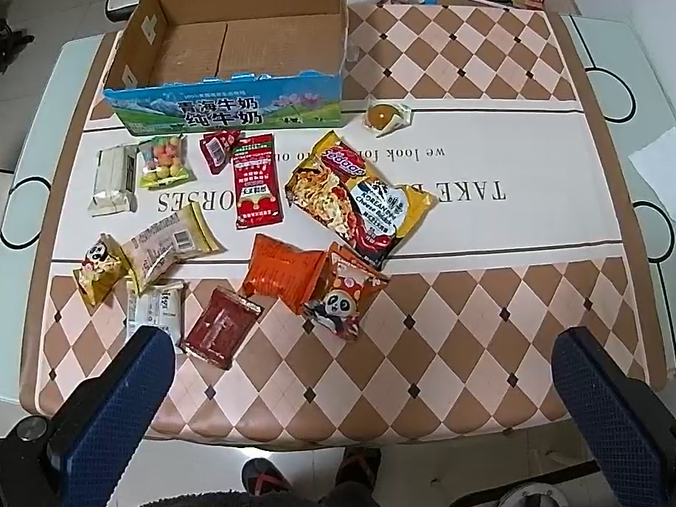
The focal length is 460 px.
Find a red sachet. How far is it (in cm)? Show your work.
Position in the image: (256, 180)
Edges: (233, 184), (277, 178)
Span in pixels = √((277 − 233)² + (184 − 178)²) = 44 px
True span ≈ 6.4 cm
Depth = focal length × true span ÷ span in pixels = 460 × 6.4 ÷ 44 = 66.9 cm
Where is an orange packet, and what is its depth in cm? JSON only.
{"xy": [284, 273], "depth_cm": 53.9}
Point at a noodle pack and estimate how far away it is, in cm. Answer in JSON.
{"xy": [362, 197], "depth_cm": 59.0}
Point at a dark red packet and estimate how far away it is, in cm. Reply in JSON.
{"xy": [222, 326], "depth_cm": 53.5}
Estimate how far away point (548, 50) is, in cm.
76.3
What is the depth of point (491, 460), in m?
1.093
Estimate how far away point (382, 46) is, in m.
0.749
